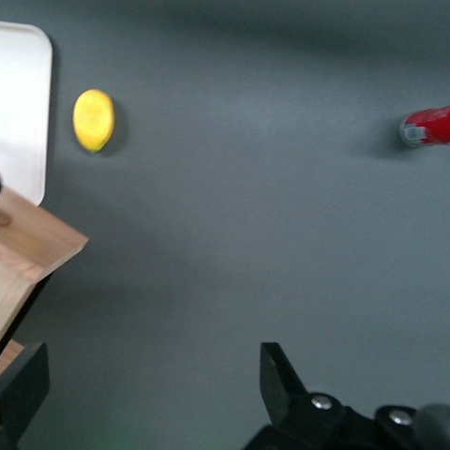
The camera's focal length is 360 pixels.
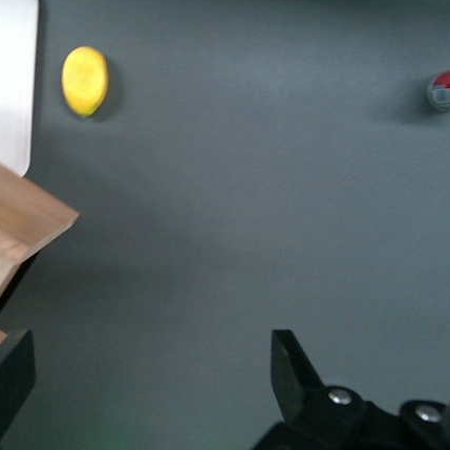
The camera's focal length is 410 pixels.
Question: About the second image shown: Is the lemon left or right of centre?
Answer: left

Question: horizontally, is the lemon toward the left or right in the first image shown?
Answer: left

